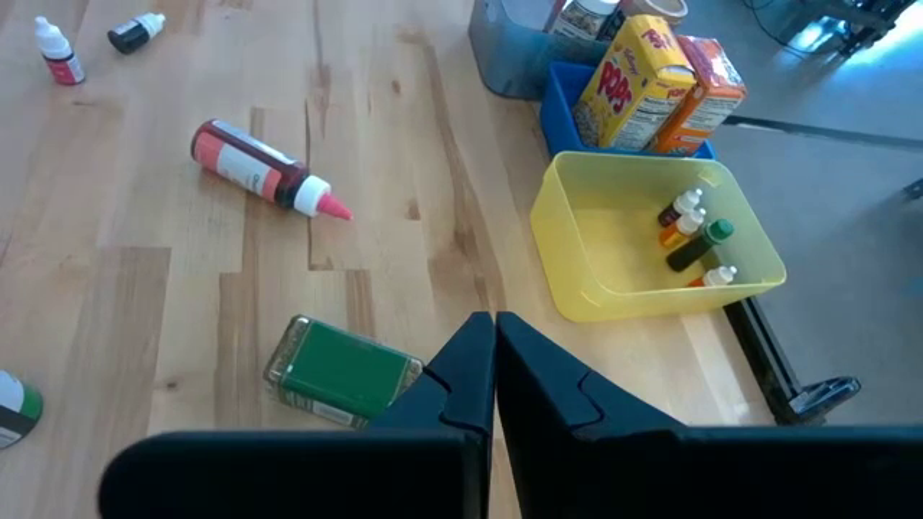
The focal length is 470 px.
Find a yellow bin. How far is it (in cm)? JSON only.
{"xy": [577, 245], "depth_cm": 33.1}
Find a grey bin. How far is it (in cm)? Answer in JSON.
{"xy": [498, 59], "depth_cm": 45.6}
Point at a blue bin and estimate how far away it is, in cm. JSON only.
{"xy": [566, 107], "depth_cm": 41.4}
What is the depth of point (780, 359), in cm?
39.2
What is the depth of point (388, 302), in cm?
33.7
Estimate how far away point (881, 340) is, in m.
1.44
